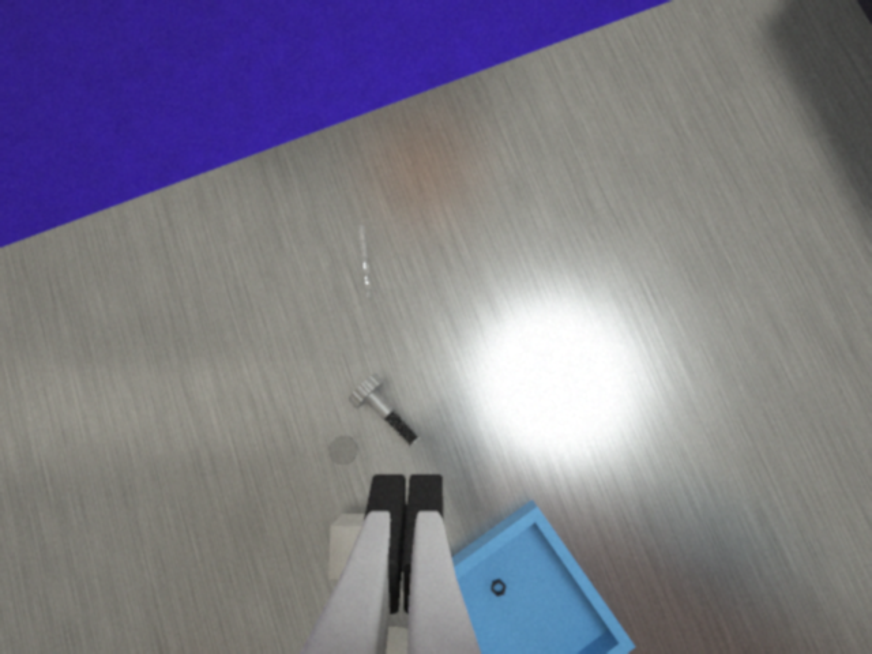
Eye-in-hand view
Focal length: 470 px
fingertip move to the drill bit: left by 5 centimetres, then up by 1 centimetre, then forward by 27 centimetres
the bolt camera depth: 34 centimetres
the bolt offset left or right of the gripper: left by 3 centimetres
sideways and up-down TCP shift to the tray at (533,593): right by 8 centimetres, then down by 21 centimetres
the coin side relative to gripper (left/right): left
